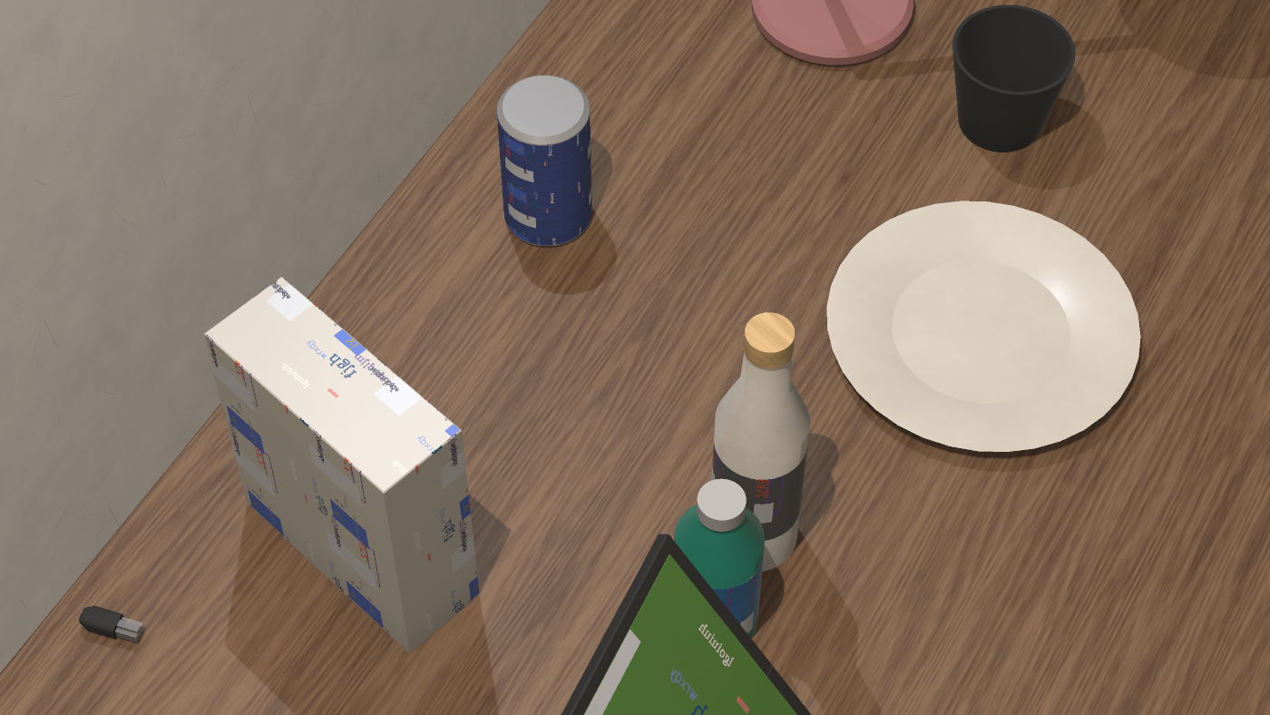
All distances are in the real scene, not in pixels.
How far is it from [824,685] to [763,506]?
12.6 cm

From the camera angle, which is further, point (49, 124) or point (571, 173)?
point (49, 124)

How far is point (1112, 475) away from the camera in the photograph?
158.6 cm

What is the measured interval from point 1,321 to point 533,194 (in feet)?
1.896

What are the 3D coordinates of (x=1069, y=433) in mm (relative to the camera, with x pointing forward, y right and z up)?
(1589, 302, -53)

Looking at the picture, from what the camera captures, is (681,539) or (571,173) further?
(571,173)

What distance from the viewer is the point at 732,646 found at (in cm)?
140.7

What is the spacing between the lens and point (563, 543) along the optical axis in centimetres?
155.3

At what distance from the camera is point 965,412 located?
1.606 m

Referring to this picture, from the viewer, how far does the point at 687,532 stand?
1.422m

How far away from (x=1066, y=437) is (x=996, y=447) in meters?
0.050

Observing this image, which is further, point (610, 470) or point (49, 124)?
point (49, 124)

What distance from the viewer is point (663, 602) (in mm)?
1360

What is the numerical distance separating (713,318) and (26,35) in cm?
61.4

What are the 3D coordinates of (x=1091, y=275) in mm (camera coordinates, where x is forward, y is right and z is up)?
(1673, 334, 60)

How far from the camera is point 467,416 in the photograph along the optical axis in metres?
1.614

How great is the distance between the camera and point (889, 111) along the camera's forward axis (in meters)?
1.783
